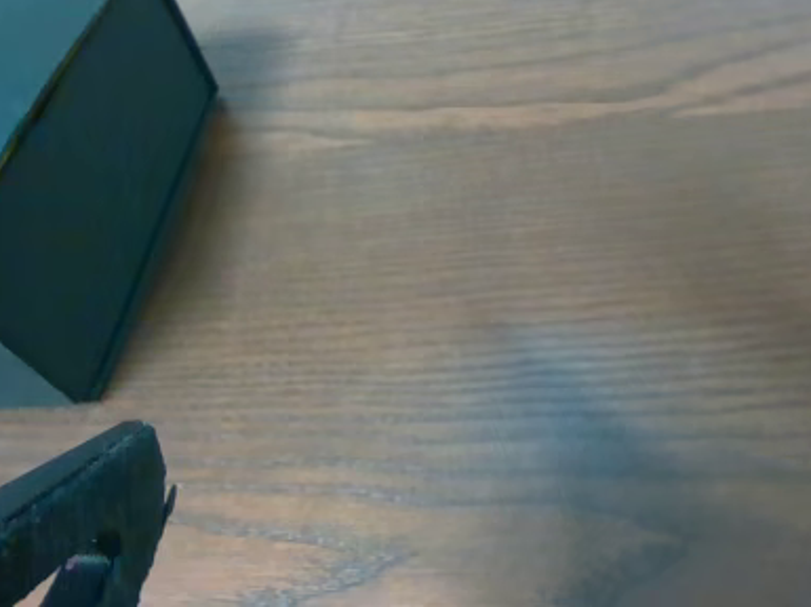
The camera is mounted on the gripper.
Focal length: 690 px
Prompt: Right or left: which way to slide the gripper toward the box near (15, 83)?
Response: Left

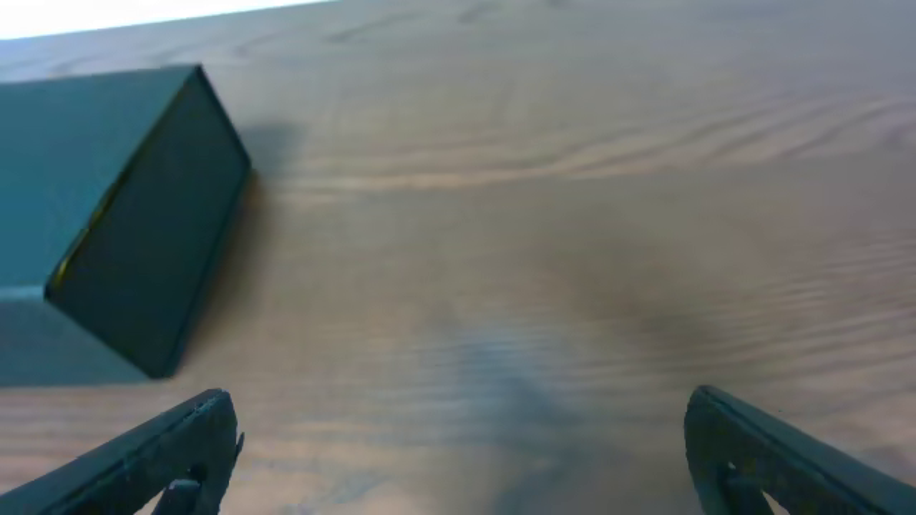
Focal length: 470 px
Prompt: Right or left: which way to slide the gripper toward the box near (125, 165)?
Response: Left

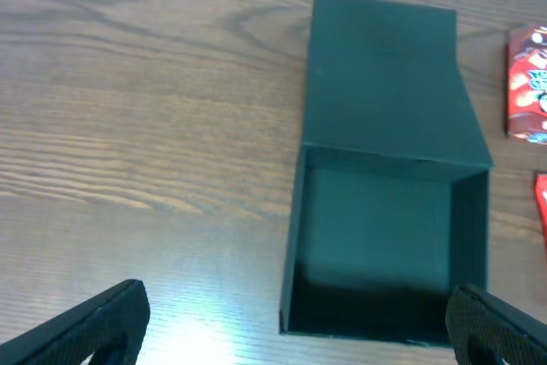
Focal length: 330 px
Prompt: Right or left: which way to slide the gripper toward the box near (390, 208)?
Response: Right

